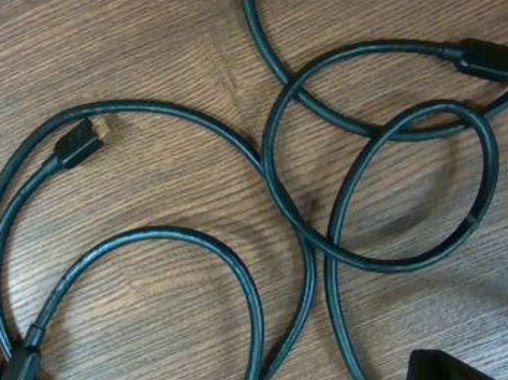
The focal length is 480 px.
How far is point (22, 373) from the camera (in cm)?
20.3
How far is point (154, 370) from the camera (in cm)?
21.4
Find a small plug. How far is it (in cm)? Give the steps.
Pixel: (82, 140)
Opposite edges: (59, 159), (105, 122)
Apparent size = sqrt((105 - 59)**2 + (159 - 122)**2) = 59 px
True size ~ 2.6 cm
Depth = focal length * true size / apparent size = 480 * 2.6 / 59 = 21.2 cm
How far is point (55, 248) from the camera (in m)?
0.22
